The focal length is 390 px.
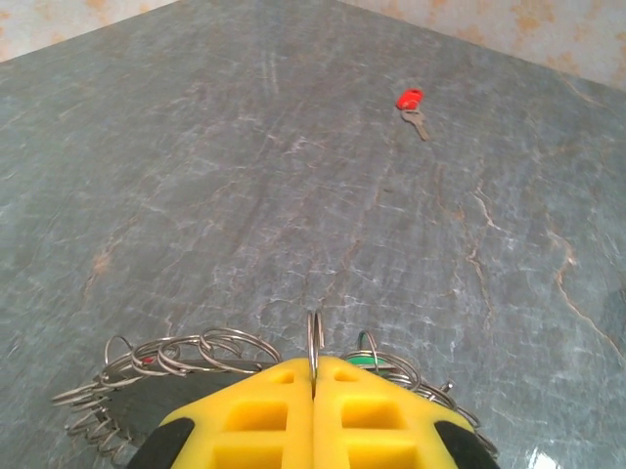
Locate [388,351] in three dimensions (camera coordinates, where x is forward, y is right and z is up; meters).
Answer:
(0.247, 0.052, -0.075)

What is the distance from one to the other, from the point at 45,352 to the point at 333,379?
0.23 meters

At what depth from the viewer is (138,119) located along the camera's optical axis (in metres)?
0.39

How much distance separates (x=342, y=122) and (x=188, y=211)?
19.2cm

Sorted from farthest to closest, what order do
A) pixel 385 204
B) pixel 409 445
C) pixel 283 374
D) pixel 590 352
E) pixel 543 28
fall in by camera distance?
pixel 543 28 > pixel 385 204 > pixel 590 352 > pixel 283 374 > pixel 409 445

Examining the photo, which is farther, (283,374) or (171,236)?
(171,236)

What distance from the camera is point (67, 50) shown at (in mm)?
482

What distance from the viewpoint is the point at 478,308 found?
10.62 inches

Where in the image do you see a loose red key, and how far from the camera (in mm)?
(412, 102), 432 mm

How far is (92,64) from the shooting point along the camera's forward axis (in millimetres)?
461

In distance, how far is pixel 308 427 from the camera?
63 mm

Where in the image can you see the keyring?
(315, 334)

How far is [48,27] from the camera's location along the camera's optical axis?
0.49 meters

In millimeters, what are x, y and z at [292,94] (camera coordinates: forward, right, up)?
(439, -17, 161)

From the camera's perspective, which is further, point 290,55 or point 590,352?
point 290,55

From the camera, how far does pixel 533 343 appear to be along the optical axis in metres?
0.25

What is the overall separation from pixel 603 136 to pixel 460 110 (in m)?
0.15

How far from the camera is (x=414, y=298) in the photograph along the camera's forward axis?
0.895ft

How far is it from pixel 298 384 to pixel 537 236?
30.8cm
